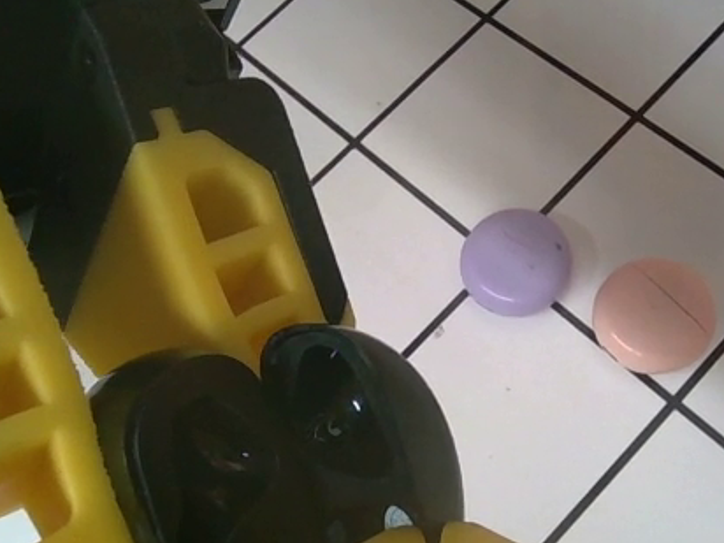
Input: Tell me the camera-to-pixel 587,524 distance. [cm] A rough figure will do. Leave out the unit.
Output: 27
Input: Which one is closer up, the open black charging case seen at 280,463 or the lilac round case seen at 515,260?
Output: open black charging case
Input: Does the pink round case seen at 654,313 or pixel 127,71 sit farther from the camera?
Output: pink round case seen at 654,313
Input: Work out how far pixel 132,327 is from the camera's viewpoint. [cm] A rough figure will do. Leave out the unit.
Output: 11
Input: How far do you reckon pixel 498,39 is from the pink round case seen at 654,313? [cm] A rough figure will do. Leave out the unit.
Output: 17
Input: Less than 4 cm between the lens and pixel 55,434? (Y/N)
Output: N
